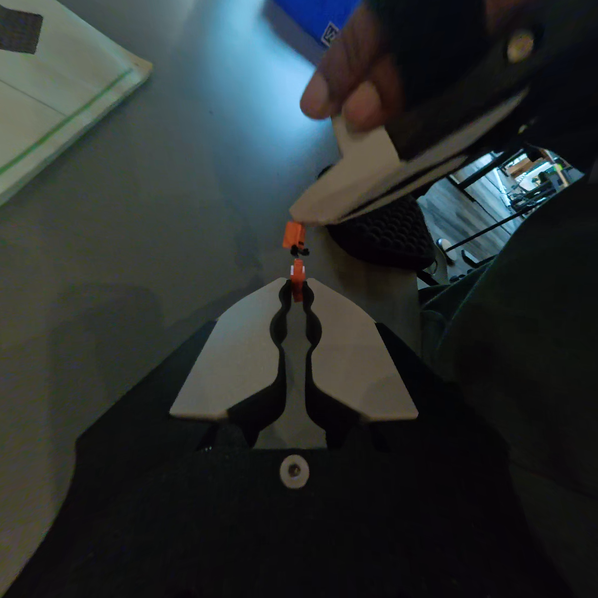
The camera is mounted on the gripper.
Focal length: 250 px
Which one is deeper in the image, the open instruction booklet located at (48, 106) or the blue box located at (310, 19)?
The more distant is the blue box.
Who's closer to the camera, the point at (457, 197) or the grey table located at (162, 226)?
The grey table located at (162, 226).
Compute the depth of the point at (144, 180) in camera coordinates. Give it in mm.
That's 175 mm.
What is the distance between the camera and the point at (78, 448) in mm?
About 110 mm from the camera.
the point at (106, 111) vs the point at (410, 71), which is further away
I think the point at (106, 111).
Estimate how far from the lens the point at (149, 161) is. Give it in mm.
It's 183 mm away.
